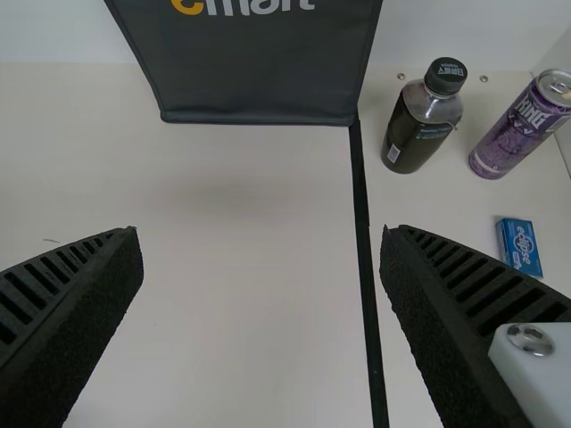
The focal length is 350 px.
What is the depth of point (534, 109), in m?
0.385
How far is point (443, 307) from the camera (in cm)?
7.6
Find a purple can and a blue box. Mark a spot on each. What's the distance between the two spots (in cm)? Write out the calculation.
Purple can: pixel (522, 124), depth ≈ 40.8 cm
Blue box: pixel (520, 246), depth ≈ 44.3 cm
Gap in the image plane ≈ 14.9 cm
Depth gap = 44.3 - 40.8 = 3.5 cm
Distance = √(gap in the image plane² + depth gap²) = √(14.9² + 3.5²) = 15.3 cm
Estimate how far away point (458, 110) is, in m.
0.395
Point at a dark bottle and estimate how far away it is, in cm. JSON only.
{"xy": [424, 120], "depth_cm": 39.9}
